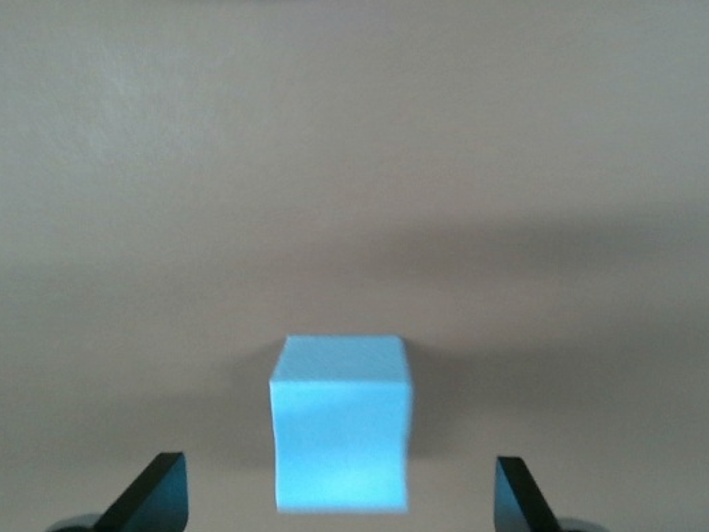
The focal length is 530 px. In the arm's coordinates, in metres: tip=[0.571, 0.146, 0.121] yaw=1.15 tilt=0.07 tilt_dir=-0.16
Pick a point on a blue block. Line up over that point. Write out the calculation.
Blue block: pixel (341, 422)
Where the gripper would land: (351, 397)
Gap right in the picture ≈ -0.004 m
Gap up in the picture ≈ -0.011 m
Picture right, in the arm's axes = (cos(yaw), sin(yaw)) = (cos(1.15), sin(1.15)) = (0.408, 0.913)
Picture up, in the arm's axes = (-sin(yaw), cos(yaw)) = (-0.913, 0.408)
Move = gap right × picture right + gap up × picture up = -0.004 × (0.408, 0.913) + (-0.011) × (-0.913, 0.408) = (0.008, -0.008) m
Target = tip + move = (0.571, 0.146) + (0.008, -0.008) = (0.579, 0.138) m
Length of the move = √(0.008² + (-0.008)²) = 0.011 m
Lined up before the move (within 0.02 m)? 0.011 < 0.02, so yes
